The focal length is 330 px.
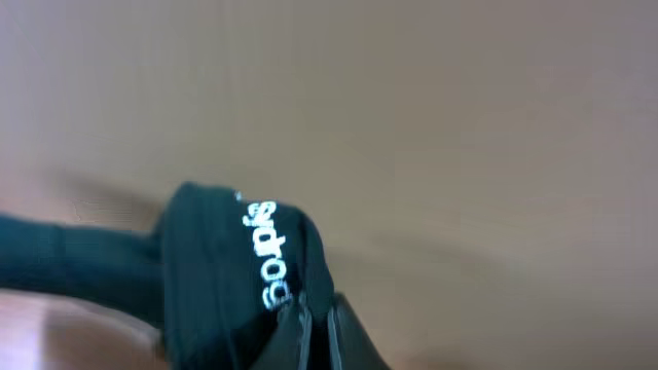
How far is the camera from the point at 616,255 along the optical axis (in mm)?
281

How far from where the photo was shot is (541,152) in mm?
243

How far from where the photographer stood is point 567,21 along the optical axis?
18.8 centimetres

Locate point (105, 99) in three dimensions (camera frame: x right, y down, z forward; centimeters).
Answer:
(-23.1, -8.9, 34.6)

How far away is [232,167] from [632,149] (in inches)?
13.09

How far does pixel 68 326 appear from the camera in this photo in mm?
528

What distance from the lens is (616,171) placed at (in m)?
0.23

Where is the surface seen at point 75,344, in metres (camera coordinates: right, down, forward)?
(-0.388, 0.250, 0.512)

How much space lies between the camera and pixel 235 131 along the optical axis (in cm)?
32.0

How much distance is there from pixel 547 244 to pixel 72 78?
1.606ft

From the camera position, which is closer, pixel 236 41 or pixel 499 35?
pixel 499 35

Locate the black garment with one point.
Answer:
(211, 269)

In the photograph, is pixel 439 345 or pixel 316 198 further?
pixel 439 345

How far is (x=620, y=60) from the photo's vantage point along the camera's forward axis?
7.58 inches

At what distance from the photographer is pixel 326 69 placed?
0.25 metres

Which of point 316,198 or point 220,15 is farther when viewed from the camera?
point 316,198

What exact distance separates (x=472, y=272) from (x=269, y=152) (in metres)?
0.24

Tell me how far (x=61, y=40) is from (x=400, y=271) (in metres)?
0.42
